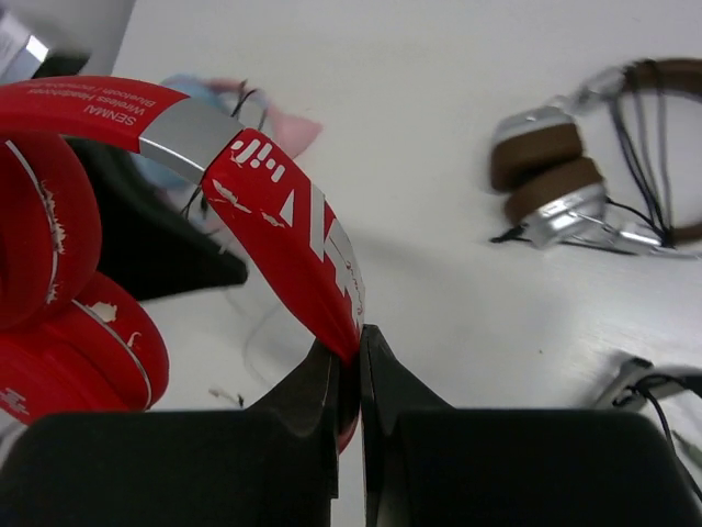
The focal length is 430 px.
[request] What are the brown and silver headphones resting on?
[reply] They're resting on a white surface.
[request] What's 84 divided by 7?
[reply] 84 divided by 7 is 12.
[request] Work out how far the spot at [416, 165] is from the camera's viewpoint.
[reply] around 0.437 m
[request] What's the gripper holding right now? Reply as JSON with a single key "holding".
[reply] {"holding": "red headphones"}
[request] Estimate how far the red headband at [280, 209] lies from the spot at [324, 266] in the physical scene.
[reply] around 0.017 m
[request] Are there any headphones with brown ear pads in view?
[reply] Yes, on the right
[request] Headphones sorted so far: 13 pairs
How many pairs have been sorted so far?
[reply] 13 pairs have been sorted so far.
